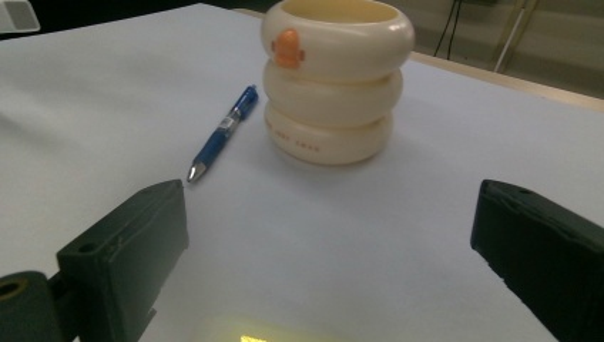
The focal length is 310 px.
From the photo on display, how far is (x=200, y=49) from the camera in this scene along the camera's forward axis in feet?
1.35

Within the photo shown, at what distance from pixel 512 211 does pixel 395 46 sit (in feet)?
0.44

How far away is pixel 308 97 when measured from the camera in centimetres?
19.5

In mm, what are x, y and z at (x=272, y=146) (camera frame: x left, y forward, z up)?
(23, 249, 20)

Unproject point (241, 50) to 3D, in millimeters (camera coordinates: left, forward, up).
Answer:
(80, 411, 159)

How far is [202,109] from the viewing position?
11.42 inches

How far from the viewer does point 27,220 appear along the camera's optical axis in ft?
0.60

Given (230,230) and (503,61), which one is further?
(503,61)

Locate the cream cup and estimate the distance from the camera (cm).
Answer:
(335,79), 18.4 cm

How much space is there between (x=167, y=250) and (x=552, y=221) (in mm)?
91

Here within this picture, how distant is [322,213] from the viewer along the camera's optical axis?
0.642ft

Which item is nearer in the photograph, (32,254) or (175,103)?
(32,254)

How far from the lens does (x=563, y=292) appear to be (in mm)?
66

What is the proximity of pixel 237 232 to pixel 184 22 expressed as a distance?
452 millimetres

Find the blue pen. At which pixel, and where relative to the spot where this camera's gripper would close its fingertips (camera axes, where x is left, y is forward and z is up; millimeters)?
[222, 131], offset (72, 135, 37)

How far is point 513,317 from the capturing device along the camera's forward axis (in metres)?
0.15

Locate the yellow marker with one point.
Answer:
(257,339)

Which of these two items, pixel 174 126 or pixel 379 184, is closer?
pixel 379 184

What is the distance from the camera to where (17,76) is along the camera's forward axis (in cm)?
33.0

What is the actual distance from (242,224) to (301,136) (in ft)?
0.23
